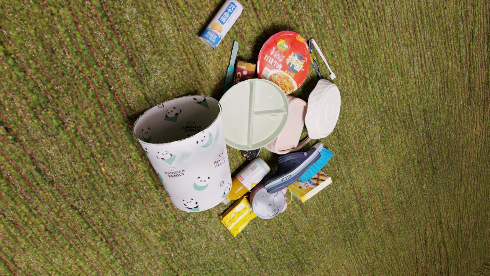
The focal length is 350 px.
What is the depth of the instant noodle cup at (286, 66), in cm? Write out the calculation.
Edges: (286, 30), (286, 94)
Physical span parallel to the image plane ≈ 19.5 cm
Span in the image = 94 - 30 = 64 px
Distance from the camera = focal length · physical span / span in the image = 350 · 19.5 / 64 = 106.6 cm
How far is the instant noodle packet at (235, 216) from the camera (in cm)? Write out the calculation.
Edges: (220, 220), (248, 195)
Physical span parallel to the image plane ≈ 13.0 cm
Span in the image = √((248 - 220)² + (220 - 195)²) = 38 px
Distance from the camera = focal length · physical span / span in the image = 350 · 13.0 / 38 = 119.7 cm
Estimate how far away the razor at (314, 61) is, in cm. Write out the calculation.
Edges: (308, 40), (320, 78)
Physical span parallel to the image plane ≈ 13.4 cm
Span in the image = √((320 - 308)² + (78 - 40)²) = 40 px
Distance from the camera = focal length · physical span / span in the image = 350 · 13.4 / 40 = 117.2 cm
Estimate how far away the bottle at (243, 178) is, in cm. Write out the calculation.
Edges: (222, 202), (265, 162)
Physical span parallel to the image plane ≈ 19.2 cm
Span in the image = √((265 - 222)² + (202 - 162)²) = 59 px
Distance from the camera = focal length · physical span / span in the image = 350 · 19.2 / 59 = 113.9 cm
